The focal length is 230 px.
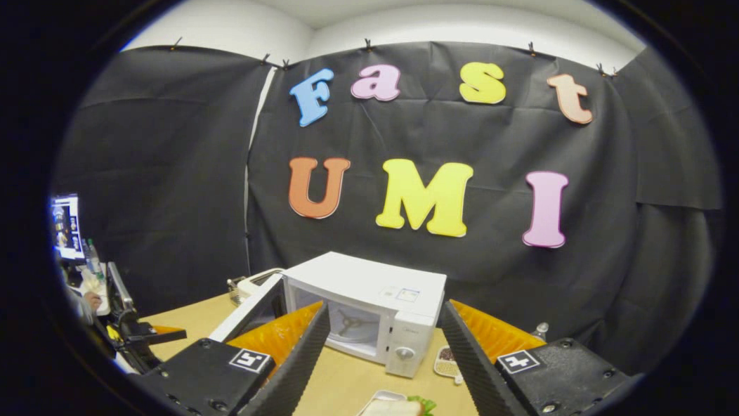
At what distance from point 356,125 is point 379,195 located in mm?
363

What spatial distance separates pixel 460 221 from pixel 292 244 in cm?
78.6

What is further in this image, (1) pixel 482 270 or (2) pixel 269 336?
(1) pixel 482 270

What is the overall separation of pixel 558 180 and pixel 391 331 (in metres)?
0.784

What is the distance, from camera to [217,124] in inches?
34.51

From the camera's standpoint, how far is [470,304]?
2.394ft

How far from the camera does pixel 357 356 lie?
19.72 inches

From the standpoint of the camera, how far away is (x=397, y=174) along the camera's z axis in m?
0.869

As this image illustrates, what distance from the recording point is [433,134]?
2.647 ft

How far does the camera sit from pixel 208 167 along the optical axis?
87.9cm

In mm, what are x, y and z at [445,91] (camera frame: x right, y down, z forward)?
(300, -549, 773)

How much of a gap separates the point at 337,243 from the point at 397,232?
276 millimetres

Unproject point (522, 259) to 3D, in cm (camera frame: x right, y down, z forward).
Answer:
(54.8, 20.4, 64.8)

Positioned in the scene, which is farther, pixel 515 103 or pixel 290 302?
pixel 515 103

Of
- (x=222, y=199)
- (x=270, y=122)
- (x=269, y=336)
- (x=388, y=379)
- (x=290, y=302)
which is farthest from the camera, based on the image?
(x=270, y=122)

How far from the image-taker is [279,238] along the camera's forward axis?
1085mm

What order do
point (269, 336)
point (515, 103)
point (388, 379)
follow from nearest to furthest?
point (269, 336) → point (388, 379) → point (515, 103)

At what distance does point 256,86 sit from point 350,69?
1.891 feet

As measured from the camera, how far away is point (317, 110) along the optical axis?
987 millimetres

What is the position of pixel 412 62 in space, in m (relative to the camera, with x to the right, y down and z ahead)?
(0.185, -0.764, 0.818)

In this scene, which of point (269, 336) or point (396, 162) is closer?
point (269, 336)

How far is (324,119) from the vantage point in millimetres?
997

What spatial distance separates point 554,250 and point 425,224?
51.9 centimetres
